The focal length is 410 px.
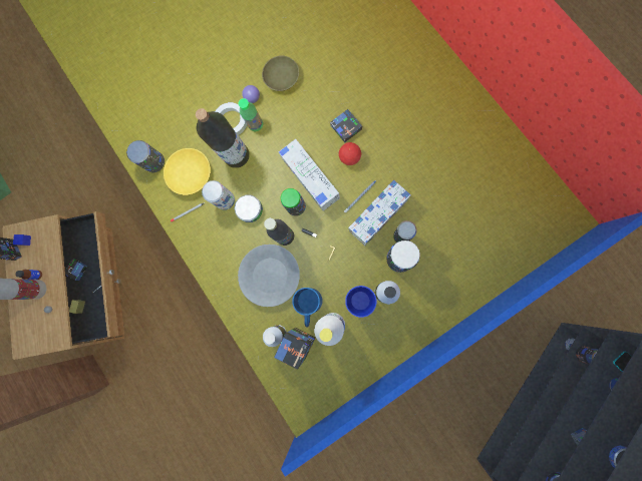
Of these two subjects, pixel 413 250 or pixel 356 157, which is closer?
pixel 413 250

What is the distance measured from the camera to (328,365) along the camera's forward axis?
1.231 m

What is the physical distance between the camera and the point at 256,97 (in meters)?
1.323

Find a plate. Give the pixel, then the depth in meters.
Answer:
(268,276), 1.277 meters

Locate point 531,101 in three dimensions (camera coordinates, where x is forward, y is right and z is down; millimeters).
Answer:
(1148, 593, -392)

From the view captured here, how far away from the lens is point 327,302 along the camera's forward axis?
1.255 m

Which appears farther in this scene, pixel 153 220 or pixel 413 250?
pixel 153 220

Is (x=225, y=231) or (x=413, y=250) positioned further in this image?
(x=225, y=231)

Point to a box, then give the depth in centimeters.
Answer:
[309, 174], 124.2 centimeters

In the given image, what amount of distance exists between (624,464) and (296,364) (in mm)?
1057

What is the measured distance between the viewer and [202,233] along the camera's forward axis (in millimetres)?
1318

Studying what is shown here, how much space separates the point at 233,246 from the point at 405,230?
547 millimetres

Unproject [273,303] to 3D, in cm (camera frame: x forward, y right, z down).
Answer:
(124.8, -14.6, 19.3)

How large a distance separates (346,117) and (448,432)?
164.1cm

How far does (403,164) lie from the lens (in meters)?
1.292

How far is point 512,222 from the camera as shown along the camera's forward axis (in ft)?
4.068

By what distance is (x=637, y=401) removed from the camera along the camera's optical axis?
143.0 cm

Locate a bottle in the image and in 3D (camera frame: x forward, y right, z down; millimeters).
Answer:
(279,231), at (1124, -115, -24)

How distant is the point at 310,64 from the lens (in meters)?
1.363

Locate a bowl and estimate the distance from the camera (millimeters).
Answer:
(280, 73), 1364 millimeters

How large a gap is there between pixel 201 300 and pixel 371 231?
135.6 centimetres
